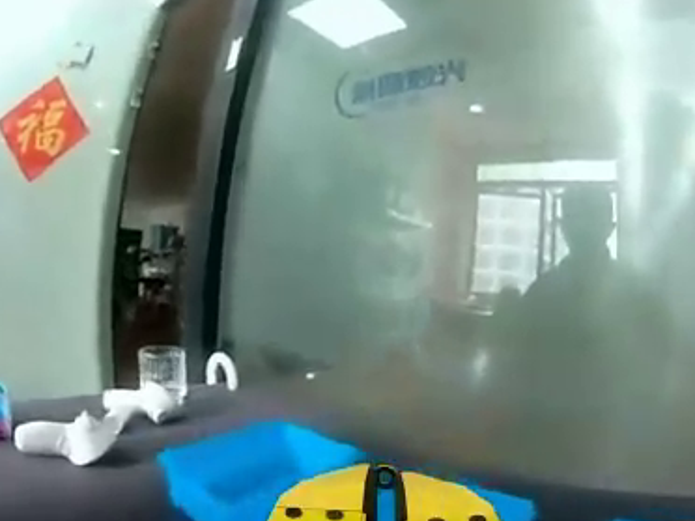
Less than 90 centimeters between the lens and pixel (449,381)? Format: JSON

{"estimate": true}

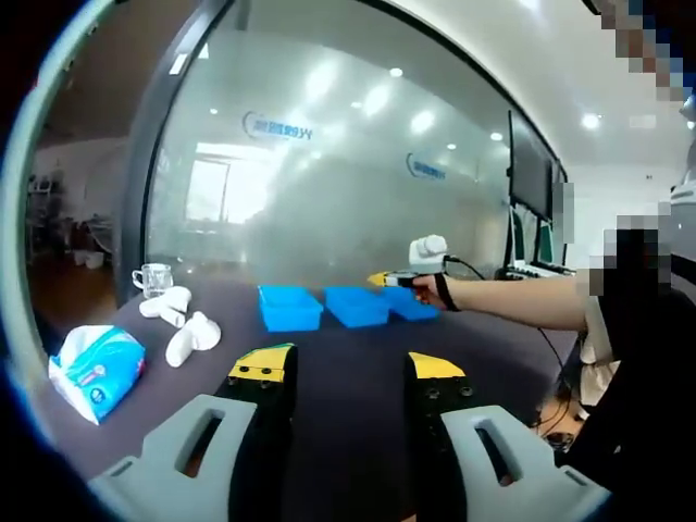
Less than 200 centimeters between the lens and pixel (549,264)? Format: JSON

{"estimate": true}

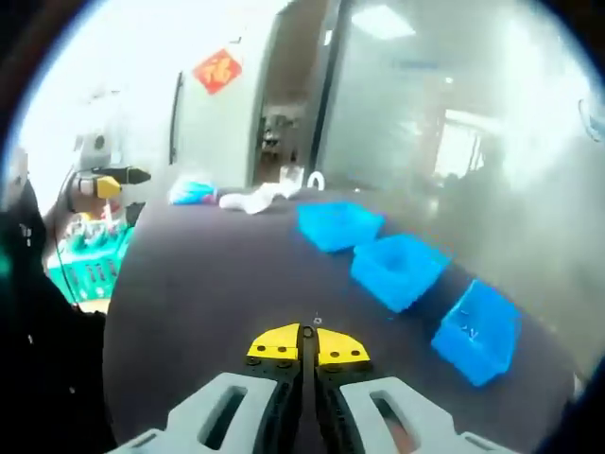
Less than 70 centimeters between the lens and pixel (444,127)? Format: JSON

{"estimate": true}

